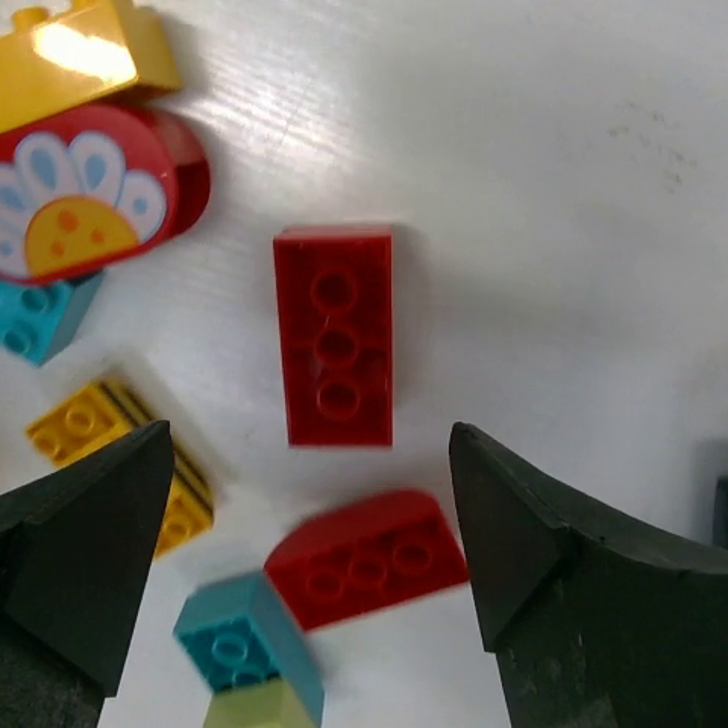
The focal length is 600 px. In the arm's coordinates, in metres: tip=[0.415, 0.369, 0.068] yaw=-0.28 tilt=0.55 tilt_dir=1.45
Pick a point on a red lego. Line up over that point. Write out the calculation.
Red lego: at (334, 272)
Going straight down, the gripper lands at: (321, 395)
Offset right in the image ≈ 0.004 m
Offset up in the image ≈ 0.037 m
Image right, in the arm's axes = (cos(yaw), sin(yaw)) = (cos(-0.28), sin(-0.28)) = (0.961, -0.276)
Image up, in the arm's axes = (-sin(yaw), cos(yaw)) = (0.276, 0.961)
Move = offset right * image right + offset up * image up = 0.004 * (0.961, -0.276) + 0.037 * (0.276, 0.961) = (0.014, 0.034) m
Goal = tip + move = (0.415, 0.369) + (0.014, 0.034) = (0.429, 0.403) m
Length of the move = sqrt(0.014^2 + 0.034^2) = 0.037 m
Lined up already (within 0.02 m)? 0.037 >= 0.02, so no
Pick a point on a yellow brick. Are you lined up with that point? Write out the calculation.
Yellow brick: at (100, 49)
Going straight down, the gripper lands at: (321, 395)
Offset right in the image ≈ -0.049 m
Offset up in the image ≈ 0.090 m
Image right, in the arm's axes = (cos(yaw), sin(yaw)) = (cos(-0.28), sin(-0.28)) = (0.961, -0.276)
Image up, in the arm's axes = (-sin(yaw), cos(yaw)) = (0.276, 0.961)
Move = offset right * image right + offset up * image up = -0.049 * (0.961, -0.276) + 0.090 * (0.276, 0.961) = (-0.022, 0.100) m
Goal = tip + move = (0.415, 0.369) + (-0.022, 0.100) = (0.393, 0.469) m
Length of the move = sqrt((-0.022)^2 + 0.100^2) = 0.102 m
Lined up (within 0.02 m)? 0.102 >= 0.02, so no
